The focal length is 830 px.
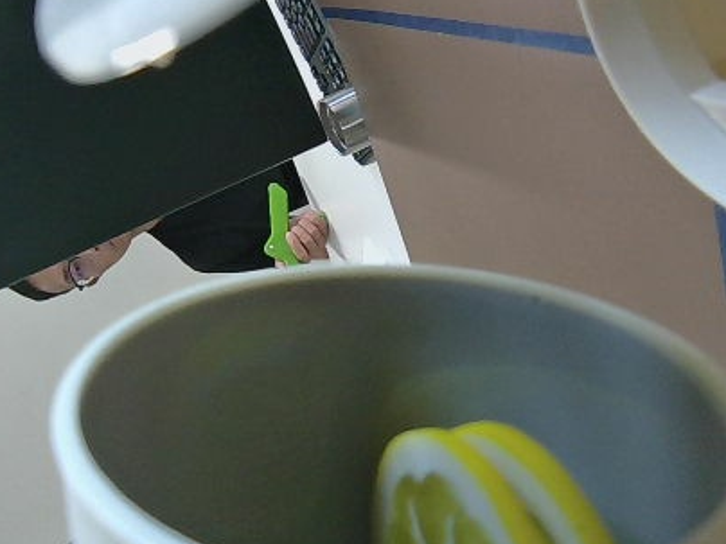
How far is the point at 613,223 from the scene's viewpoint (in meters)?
0.461

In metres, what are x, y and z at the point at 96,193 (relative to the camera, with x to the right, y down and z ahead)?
(-0.223, -0.066, 0.679)

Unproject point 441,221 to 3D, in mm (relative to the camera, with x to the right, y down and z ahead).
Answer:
(63, -41, 685)

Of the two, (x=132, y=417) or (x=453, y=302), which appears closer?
(x=132, y=417)

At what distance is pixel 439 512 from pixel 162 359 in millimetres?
49

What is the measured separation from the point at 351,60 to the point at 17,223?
12.07 inches

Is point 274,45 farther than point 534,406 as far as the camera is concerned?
Yes

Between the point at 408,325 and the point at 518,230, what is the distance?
0.427 metres

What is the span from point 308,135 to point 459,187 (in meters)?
0.179

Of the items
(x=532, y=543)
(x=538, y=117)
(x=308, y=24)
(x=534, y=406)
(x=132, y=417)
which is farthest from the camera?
(x=308, y=24)

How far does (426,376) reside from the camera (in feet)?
0.507

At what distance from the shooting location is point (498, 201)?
1.885ft

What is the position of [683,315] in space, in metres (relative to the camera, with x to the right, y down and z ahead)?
(0.165, 0.022, 0.444)

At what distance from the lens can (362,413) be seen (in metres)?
0.152

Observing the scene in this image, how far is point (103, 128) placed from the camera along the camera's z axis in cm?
68.2

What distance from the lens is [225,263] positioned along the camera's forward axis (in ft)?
5.493

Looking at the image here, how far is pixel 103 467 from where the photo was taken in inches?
4.71

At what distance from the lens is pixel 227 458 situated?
141 mm

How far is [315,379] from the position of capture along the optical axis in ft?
0.491

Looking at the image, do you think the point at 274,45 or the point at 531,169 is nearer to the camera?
the point at 531,169

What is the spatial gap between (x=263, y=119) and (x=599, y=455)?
0.619 metres

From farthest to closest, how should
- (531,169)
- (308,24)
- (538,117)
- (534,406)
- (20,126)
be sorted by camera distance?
(308,24), (20,126), (531,169), (538,117), (534,406)
